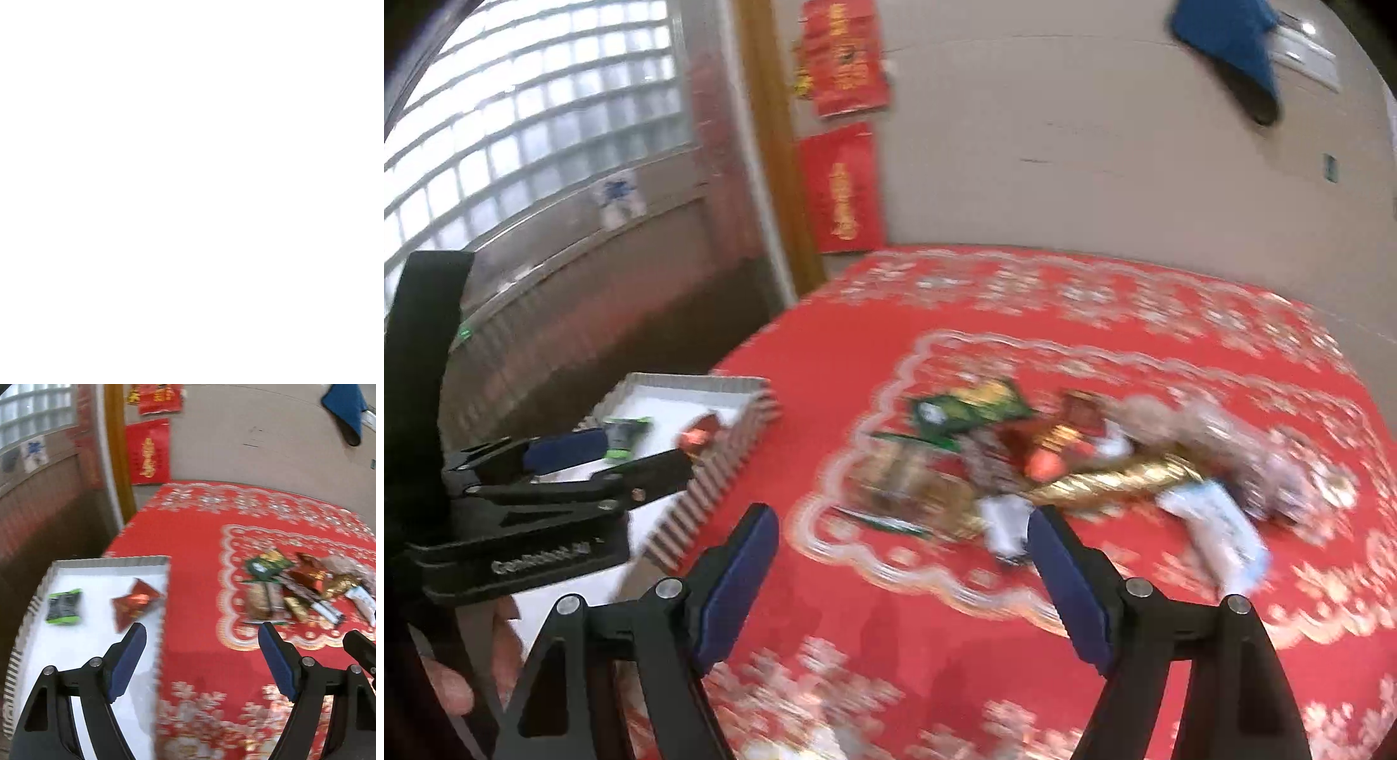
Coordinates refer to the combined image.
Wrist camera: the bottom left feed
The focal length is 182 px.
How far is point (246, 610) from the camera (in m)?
0.246
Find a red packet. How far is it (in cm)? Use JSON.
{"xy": [135, 603], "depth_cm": 20.8}
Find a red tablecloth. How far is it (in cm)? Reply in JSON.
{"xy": [199, 549], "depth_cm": 33.6}
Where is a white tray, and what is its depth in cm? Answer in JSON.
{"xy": [105, 562], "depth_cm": 26.0}
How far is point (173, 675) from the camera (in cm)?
18.5
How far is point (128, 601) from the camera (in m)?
0.208
